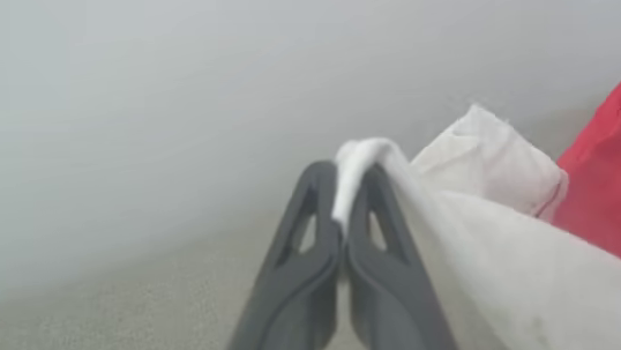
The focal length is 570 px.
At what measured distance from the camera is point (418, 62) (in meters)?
0.672

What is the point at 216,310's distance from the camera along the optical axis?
413 millimetres

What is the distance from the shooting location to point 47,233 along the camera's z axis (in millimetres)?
653

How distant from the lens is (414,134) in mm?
699

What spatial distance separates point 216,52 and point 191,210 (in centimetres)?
19.5

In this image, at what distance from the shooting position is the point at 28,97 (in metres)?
0.580

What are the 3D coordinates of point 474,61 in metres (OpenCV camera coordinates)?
(0.209, -0.144, 0.691)

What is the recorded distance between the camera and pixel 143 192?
658mm

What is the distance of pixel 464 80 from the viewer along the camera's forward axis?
2.294ft

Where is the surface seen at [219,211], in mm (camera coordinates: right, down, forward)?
(-108, 44, 697)

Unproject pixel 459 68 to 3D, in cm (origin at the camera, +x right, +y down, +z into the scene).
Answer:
(18.9, -13.5, 69.1)

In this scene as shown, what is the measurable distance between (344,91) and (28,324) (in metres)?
0.394

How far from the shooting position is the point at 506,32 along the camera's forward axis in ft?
2.243

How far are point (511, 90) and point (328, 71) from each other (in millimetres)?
262

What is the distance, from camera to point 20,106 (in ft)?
1.905

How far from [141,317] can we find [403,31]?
0.419 metres
